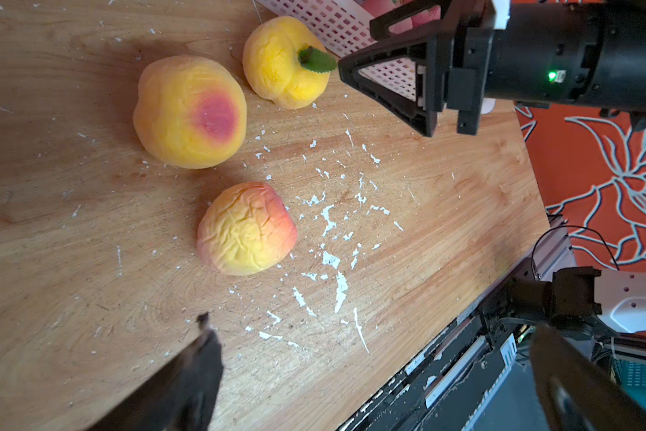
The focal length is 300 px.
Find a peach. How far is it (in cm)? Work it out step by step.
Location: (245, 228)
Endpoints: (222, 191), (262, 270)
Span in pixels = √((262 - 222)² + (270 - 191)²) = 89 px
True span ≈ 6.3 cm
Depth = focal length × true span / span in pixels = 300 × 6.3 / 89 = 21.2 cm
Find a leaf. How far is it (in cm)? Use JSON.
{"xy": [316, 60], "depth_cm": 26.6}
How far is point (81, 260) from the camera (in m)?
0.206
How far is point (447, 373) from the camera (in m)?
0.398
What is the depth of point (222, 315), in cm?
25.1
